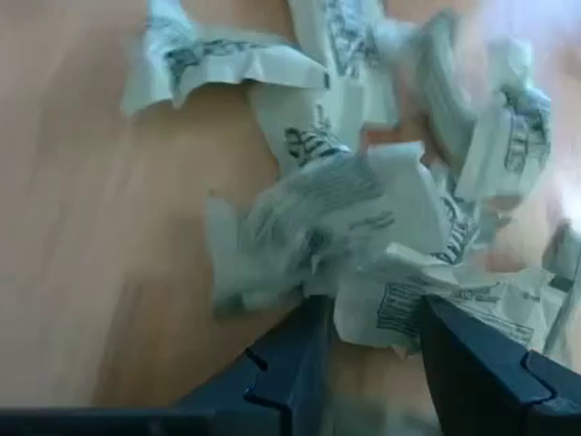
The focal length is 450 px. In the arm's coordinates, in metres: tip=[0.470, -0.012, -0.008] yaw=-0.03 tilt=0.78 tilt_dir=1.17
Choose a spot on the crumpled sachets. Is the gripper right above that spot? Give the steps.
Crumpled sachets: at (357, 205)
Spot straight below the gripper: (382, 319)
Error right in the image ≈ -0.013 m
Error up in the image ≈ 0.022 m
Image right, in the arm's axes = (cos(yaw), sin(yaw)) = (cos(-0.03), sin(-0.03)) = (1.000, -0.030)
Image up, in the arm's axes = (-sin(yaw), cos(yaw)) = (0.030, 1.000)
Move = error right * image right + error up * image up = -0.013 * (1.000, -0.030) + 0.022 * (0.030, 1.000) = (-0.012, 0.022) m
New position = tip + move = (0.470, -0.012) + (-0.012, 0.022) = (0.458, 0.010) m
Distance to move = sqrt((-0.012)^2 + 0.022^2) = 0.025 m
Lined up (within 0.02 m)? 0.025 >= 0.02, so no
